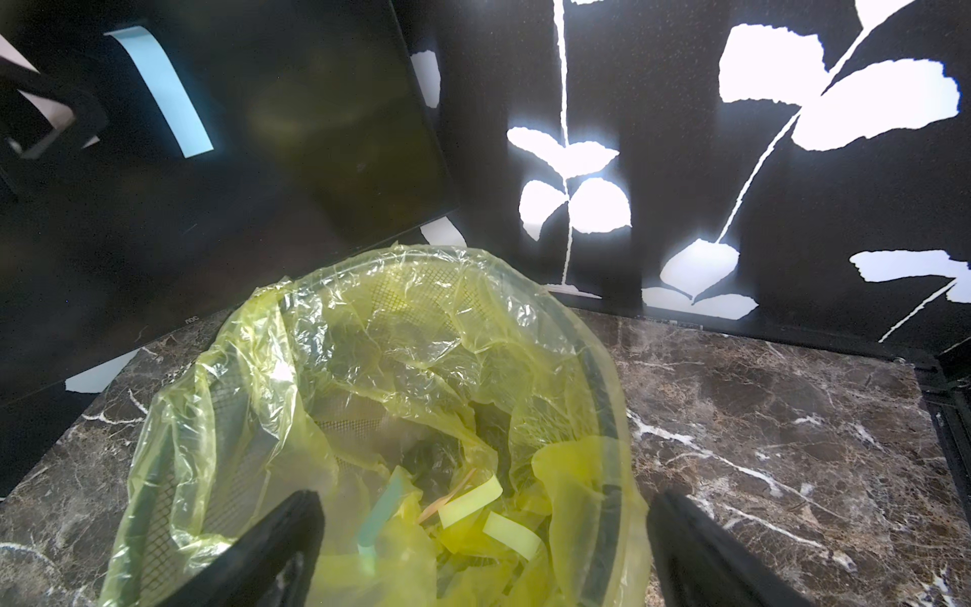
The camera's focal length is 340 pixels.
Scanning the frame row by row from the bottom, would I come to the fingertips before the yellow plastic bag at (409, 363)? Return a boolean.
True.
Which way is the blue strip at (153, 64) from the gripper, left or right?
I'm going with left.
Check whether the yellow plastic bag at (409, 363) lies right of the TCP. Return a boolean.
false
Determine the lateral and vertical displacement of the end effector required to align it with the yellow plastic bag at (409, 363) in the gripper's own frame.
Shift 6.5 cm left and 8.6 cm down.
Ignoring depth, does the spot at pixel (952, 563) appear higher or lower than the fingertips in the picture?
The spot at pixel (952, 563) is lower in the picture.
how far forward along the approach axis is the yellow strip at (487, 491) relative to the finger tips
Something like 17.0 cm.
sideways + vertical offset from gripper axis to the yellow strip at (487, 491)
Move the gripper 0.5 cm right and 21.7 cm down.
